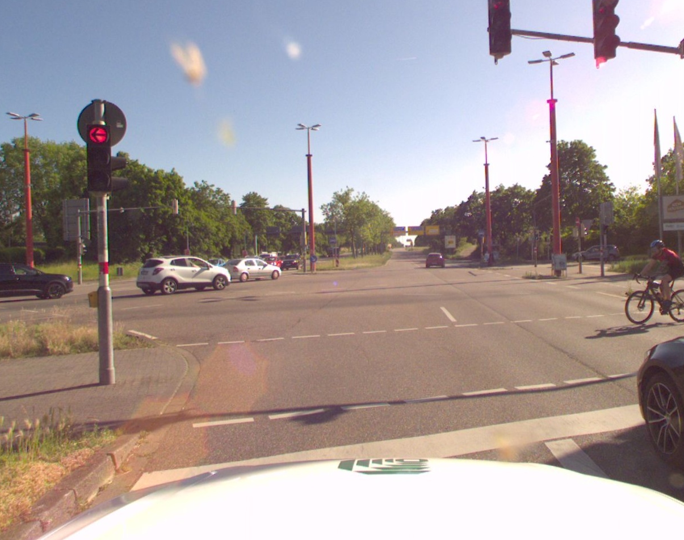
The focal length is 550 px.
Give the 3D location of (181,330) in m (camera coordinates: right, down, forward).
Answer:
(-3.38, 1.26, 12.09)

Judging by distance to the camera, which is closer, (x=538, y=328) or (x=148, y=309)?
(x=538, y=328)

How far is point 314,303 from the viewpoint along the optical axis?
56.7 ft

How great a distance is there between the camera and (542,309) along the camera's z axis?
45.7 feet

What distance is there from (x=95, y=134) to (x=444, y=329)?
7.17 m

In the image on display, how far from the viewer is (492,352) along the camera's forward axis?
8.46m

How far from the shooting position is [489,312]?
1368cm

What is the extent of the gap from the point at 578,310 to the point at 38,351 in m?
11.9

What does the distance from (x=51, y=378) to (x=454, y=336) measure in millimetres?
6375

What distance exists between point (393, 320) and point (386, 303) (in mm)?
4036

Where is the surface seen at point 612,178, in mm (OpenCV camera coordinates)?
(32375, -10714, 63177)

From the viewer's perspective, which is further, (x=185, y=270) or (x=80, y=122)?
(x=185, y=270)

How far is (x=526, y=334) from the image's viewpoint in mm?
10159

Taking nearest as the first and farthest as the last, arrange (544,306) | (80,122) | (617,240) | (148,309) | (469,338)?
1. (80,122)
2. (469,338)
3. (544,306)
4. (148,309)
5. (617,240)

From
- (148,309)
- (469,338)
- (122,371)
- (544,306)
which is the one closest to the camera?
(122,371)

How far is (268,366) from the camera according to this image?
7.91 m

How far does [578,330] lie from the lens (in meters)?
10.3

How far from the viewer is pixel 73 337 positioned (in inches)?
399

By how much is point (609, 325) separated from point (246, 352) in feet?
23.9

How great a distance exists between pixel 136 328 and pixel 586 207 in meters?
61.5

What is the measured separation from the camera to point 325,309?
15261 millimetres

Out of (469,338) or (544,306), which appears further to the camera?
(544,306)

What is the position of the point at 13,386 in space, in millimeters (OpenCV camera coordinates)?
(-4018, 1413, 7147)
